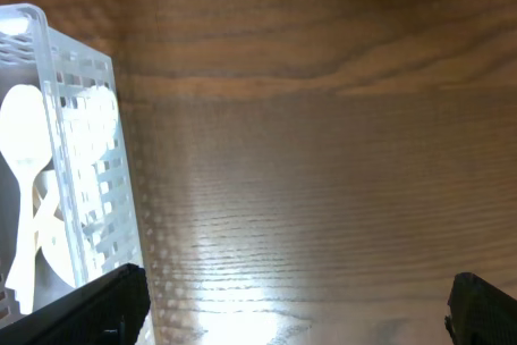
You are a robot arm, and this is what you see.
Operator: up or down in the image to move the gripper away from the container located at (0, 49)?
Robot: Down
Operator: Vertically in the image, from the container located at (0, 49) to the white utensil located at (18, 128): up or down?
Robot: Down
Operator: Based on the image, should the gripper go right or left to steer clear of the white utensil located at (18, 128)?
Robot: Right
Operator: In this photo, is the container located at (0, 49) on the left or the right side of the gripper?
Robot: Left
